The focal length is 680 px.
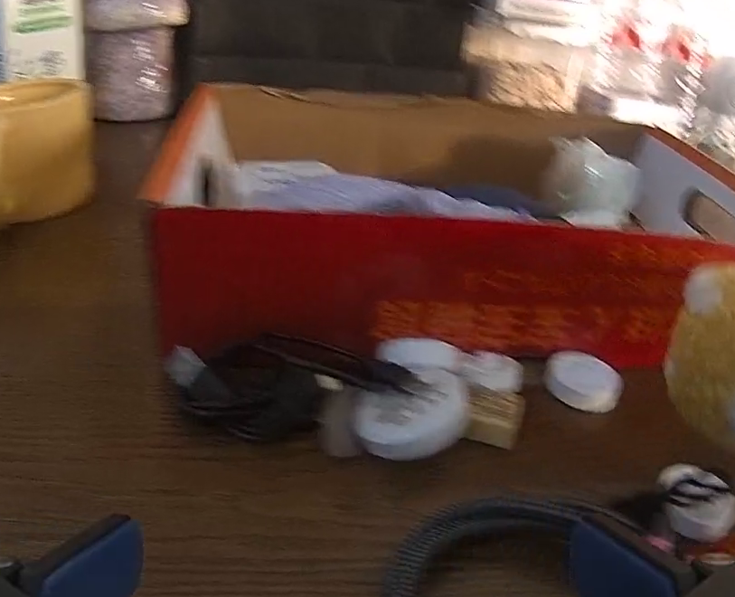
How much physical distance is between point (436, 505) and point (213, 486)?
0.075 m

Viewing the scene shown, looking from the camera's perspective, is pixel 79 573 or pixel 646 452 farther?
pixel 646 452

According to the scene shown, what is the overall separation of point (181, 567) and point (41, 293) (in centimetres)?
19.1

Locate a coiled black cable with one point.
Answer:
[454, 565]

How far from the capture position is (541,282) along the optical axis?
0.874ft

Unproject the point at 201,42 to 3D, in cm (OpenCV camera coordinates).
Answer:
(-15.2, -23.9, 58.2)

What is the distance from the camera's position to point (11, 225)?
38.5cm

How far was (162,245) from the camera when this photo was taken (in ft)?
0.786

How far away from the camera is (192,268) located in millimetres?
246

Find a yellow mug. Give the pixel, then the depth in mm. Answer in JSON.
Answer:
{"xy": [24, 162], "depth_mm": 368}

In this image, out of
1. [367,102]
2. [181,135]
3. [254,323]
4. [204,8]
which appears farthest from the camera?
[204,8]

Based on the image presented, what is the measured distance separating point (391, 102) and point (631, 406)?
0.269 m

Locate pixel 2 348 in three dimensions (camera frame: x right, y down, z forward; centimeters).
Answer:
(-16.5, 2.0, 27.3)

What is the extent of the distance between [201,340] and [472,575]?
0.457 ft

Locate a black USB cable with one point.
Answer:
(255, 383)

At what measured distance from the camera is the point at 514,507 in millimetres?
198

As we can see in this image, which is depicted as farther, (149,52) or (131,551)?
(149,52)

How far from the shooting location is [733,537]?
0.677 feet

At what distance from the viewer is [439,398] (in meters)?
0.232

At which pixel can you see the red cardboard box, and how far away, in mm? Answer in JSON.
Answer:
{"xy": [454, 302], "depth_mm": 266}

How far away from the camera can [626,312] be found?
28.0 centimetres
